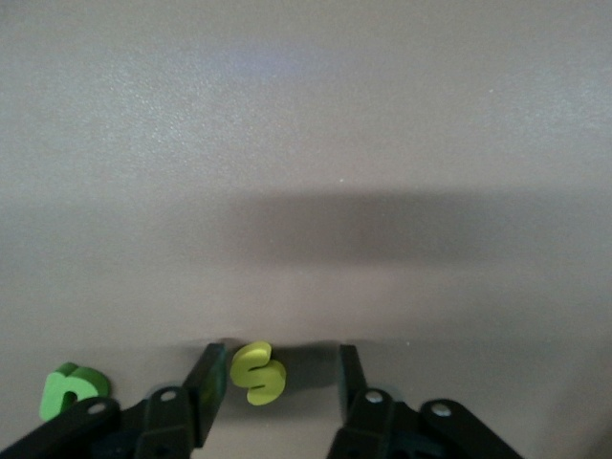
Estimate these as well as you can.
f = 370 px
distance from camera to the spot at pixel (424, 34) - 14.2cm.
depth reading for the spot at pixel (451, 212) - 15.3cm.
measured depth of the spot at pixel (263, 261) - 15.5cm.
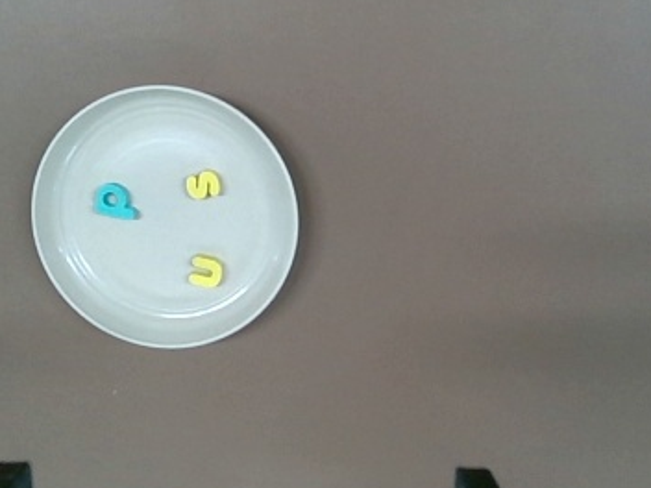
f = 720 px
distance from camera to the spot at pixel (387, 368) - 57.8cm.
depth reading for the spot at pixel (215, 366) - 57.9cm.
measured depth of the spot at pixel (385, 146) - 53.4cm.
